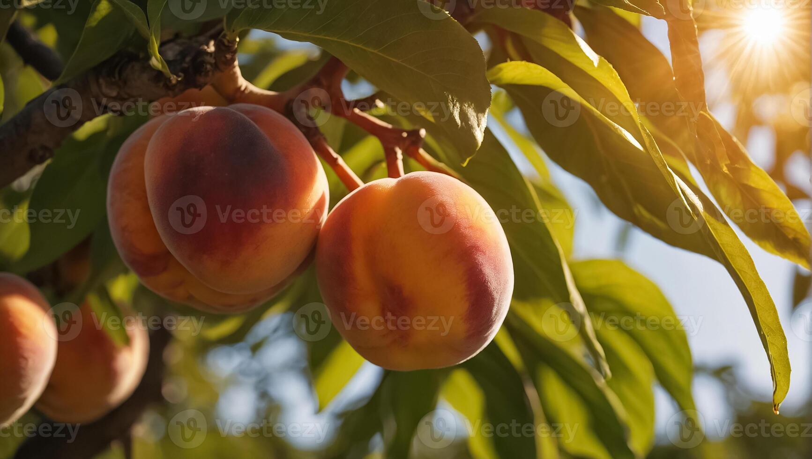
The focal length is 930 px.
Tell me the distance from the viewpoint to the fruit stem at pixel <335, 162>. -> 329 millimetres
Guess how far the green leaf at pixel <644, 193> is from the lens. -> 349 millimetres
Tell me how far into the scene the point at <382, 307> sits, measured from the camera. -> 290 millimetres
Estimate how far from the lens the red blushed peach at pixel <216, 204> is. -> 278 millimetres
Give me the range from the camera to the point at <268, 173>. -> 282 millimetres
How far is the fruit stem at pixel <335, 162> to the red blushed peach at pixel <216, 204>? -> 62 millimetres
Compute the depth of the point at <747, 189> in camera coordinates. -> 315 millimetres
